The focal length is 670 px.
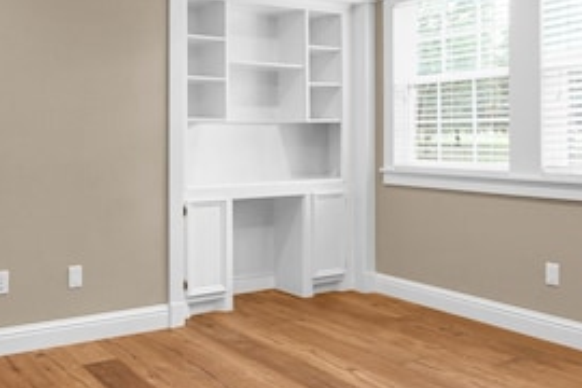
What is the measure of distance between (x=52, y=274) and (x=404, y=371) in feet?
6.58

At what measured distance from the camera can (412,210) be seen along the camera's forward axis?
198 inches

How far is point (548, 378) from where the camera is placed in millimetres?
3604

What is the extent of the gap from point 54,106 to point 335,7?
2374mm

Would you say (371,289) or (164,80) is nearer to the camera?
(164,80)

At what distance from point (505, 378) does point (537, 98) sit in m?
1.68

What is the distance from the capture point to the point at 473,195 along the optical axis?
4.62 metres

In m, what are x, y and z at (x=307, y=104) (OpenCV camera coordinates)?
(0.10, -0.68, 5.00)

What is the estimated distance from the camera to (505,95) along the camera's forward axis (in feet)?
14.6

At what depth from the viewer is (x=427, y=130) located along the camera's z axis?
5005 millimetres

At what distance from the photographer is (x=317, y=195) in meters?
5.13

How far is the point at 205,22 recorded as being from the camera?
465 centimetres

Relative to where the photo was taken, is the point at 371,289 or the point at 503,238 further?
the point at 371,289

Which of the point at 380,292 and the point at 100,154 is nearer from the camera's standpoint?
the point at 100,154

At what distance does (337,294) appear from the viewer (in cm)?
525

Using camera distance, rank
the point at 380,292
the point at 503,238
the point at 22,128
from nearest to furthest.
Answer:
the point at 22,128
the point at 503,238
the point at 380,292

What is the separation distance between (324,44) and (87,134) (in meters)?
2.21

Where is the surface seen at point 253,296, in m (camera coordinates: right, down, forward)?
(-0.31, 0.77, 5.15)

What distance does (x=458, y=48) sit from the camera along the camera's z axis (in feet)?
15.5

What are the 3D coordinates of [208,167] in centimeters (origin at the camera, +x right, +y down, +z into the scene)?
(-63, -21, 489)

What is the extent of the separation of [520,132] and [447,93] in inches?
27.0

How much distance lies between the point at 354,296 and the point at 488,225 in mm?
1175

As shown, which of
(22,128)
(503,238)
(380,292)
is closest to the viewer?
(22,128)
